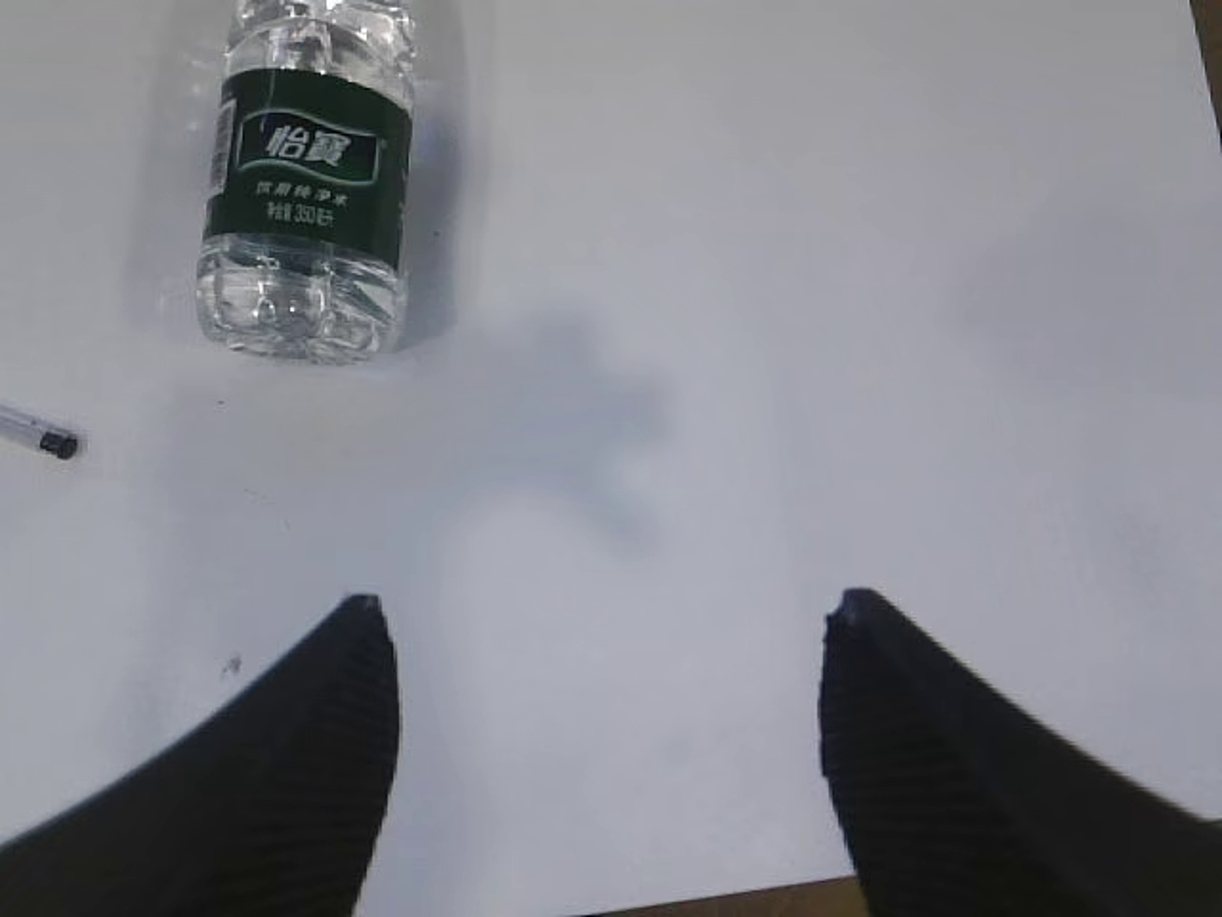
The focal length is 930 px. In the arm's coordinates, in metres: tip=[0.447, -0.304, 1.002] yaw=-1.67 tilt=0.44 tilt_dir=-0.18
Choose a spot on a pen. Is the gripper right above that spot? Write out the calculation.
Pen: at (23, 428)
Spot straight below the gripper: (572, 503)
Error right in the picture ~ -0.191 m
Error up in the picture ~ 0.028 m
Picture right, in the arm's axes = (cos(yaw), sin(yaw)) = (cos(-1.67), sin(-1.67)) = (-0.099, -0.995)
Picture up, in the arm's axes = (-sin(yaw), cos(yaw)) = (0.995, -0.099)
Move = error right * picture right + error up * picture up = -0.191 * (-0.099, -0.995) + 0.028 * (0.995, -0.099) = (0.047, 0.187) m
New position = tip + move = (0.447, -0.304) + (0.047, 0.187) = (0.494, -0.117) m
Length of the move = sqrt(0.047**2 + 0.187**2) = 0.193 m
Lined up (within 0.02 m)? 0.193 >= 0.02, so no
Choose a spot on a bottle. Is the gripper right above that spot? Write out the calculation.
Bottle: at (298, 277)
Spot straight below the gripper: (572, 503)
Error right in the picture ~ -0.085 m
Error up in the picture ~ 0.074 m
Picture right, in the arm's axes = (cos(yaw), sin(yaw)) = (cos(-1.67), sin(-1.67)) = (-0.099, -0.995)
Picture up, in the arm's axes = (-sin(yaw), cos(yaw)) = (0.995, -0.099)
Move = error right * picture right + error up * picture up = -0.085 * (-0.099, -0.995) + 0.074 * (0.995, -0.099) = (0.082, 0.077) m
New position = tip + move = (0.447, -0.304) + (0.082, 0.077) = (0.529, -0.227) m
Length of the move = sqrt(0.082**2 + 0.077**2) = 0.112 m
Lined up (within 0.02 m)? 0.112 >= 0.02, so no
